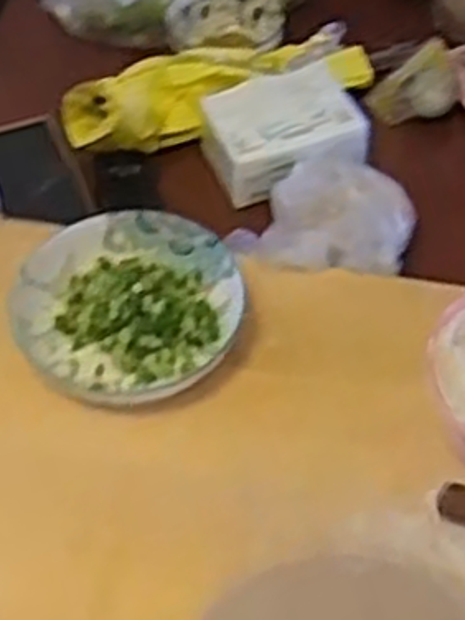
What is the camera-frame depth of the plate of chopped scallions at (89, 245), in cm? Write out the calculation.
Edges: (7, 308), (245, 308)
Actual size across the view ≈ 18.3 cm
Size in the image = 245 − 7 = 238 px
Focal length ≈ 1110 px
Distance = focal length × actual size ÷ size in the image = 1110 × 18.3 ÷ 238 = 85.3 cm
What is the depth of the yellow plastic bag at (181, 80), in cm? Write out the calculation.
Edges: (67, 140), (363, 48)
Actual size across the view ≈ 29.3 cm
Size in the image = √((363 − 67)² + (140 − 48)²) = 310 px
Distance = focal length × actual size ÷ size in the image = 1110 × 29.3 ÷ 310 = 104.9 cm
